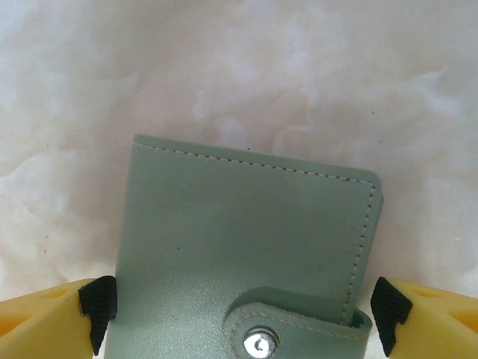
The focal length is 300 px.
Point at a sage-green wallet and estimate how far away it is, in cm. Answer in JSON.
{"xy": [244, 248], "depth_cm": 8.6}
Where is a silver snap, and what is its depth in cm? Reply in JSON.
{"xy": [261, 342], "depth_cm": 8.6}
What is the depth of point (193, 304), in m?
0.089
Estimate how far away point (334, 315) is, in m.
0.085
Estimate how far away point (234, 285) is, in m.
0.087
